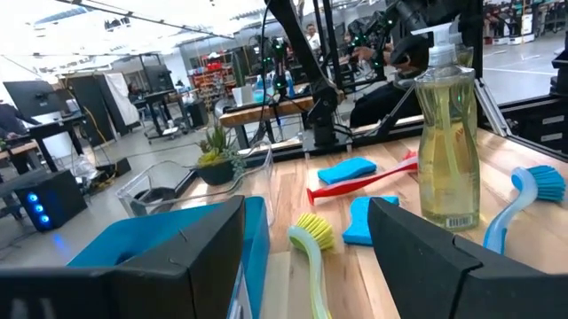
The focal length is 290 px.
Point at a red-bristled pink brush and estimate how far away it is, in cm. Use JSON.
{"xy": [342, 187], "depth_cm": 52.8}
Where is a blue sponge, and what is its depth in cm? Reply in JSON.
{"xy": [356, 167], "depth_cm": 61.1}
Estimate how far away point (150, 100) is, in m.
4.586
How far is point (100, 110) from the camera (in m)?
4.294
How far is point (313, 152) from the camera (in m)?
0.769
